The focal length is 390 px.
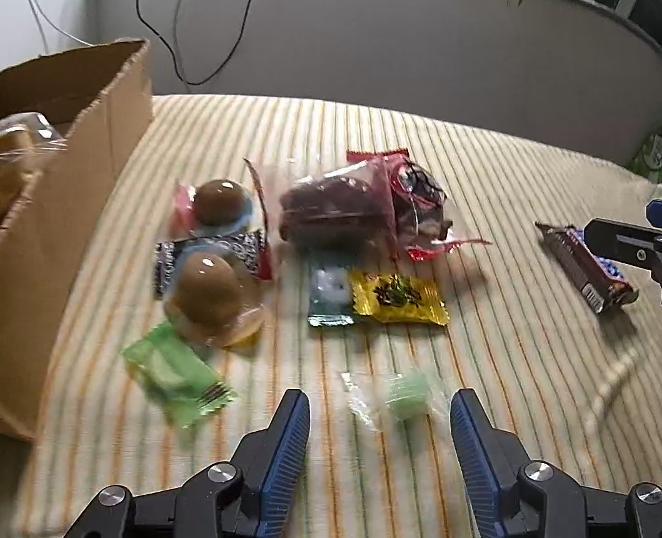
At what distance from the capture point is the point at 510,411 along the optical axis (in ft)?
0.46

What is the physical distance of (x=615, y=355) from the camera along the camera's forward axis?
167 mm

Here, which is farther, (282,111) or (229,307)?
(282,111)

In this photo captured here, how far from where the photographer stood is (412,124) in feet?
1.00

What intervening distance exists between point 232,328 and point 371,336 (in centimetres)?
5.8

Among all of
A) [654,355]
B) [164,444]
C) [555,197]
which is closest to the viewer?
[164,444]

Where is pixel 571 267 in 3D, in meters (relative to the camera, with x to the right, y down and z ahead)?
(0.146, -0.003, 0.203)

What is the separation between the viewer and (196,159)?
0.23m

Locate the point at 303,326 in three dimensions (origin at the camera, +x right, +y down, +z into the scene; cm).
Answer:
(-1.2, 2.4, 15.9)

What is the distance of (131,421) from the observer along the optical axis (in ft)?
0.39

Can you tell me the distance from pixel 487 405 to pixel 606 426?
0.07m

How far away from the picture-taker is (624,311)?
7.52 inches

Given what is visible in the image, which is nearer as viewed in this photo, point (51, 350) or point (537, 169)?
point (51, 350)

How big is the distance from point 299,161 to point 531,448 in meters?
0.21

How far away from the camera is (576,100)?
0.62 meters

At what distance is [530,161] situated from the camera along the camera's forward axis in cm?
30.0

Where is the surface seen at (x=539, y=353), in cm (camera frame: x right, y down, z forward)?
(10.1, 4.0, 16.4)

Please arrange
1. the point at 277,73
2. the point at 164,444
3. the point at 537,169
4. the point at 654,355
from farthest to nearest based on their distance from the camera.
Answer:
the point at 277,73
the point at 537,169
the point at 654,355
the point at 164,444

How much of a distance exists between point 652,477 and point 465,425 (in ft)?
0.43

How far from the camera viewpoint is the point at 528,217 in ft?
0.79

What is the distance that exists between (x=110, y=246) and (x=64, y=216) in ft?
0.13

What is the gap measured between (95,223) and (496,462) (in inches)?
8.16

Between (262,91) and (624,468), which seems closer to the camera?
(624,468)
